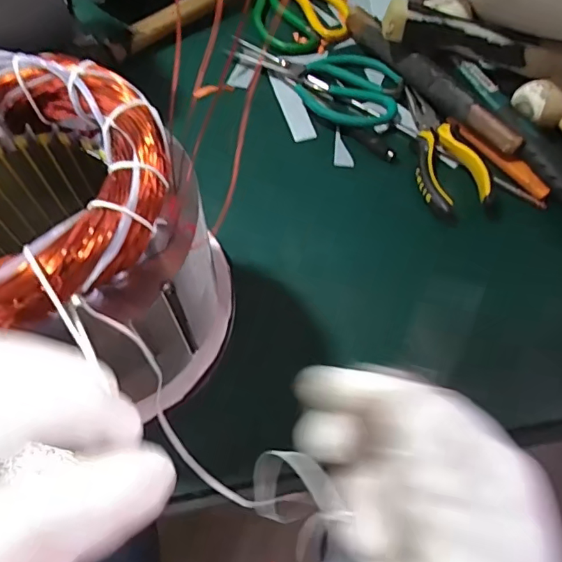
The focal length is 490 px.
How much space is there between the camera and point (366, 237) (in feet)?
1.339

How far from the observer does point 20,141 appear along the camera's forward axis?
10.14 inches

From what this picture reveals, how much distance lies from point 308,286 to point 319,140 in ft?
0.496

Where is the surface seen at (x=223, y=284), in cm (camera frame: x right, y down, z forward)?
(-4.4, 0.3, 37.2)

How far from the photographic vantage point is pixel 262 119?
467mm

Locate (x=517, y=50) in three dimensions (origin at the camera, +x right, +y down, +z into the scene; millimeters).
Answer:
(224, -218, 460)

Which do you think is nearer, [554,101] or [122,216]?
[122,216]

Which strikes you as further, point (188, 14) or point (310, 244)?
point (188, 14)

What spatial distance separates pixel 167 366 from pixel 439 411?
16.6cm

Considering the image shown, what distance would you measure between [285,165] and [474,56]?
21.0 cm

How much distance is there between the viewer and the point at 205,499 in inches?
12.79

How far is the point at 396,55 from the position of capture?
47.8cm

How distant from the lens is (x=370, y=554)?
0.662 feet

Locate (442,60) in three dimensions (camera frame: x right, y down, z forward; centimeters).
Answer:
(15.9, -21.7, 47.7)

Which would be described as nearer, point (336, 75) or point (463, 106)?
point (463, 106)

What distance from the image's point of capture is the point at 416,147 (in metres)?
0.440

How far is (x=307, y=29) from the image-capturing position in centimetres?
52.4

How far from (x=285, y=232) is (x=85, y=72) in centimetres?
22.0

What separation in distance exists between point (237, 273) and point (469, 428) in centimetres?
25.1

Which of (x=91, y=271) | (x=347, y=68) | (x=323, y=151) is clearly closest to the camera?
(x=91, y=271)

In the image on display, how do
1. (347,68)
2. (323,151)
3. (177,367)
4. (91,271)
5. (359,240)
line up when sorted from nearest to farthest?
(91,271), (177,367), (359,240), (323,151), (347,68)

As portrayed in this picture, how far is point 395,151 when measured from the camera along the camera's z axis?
0.446 meters

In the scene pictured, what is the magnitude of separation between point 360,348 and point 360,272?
0.061 metres
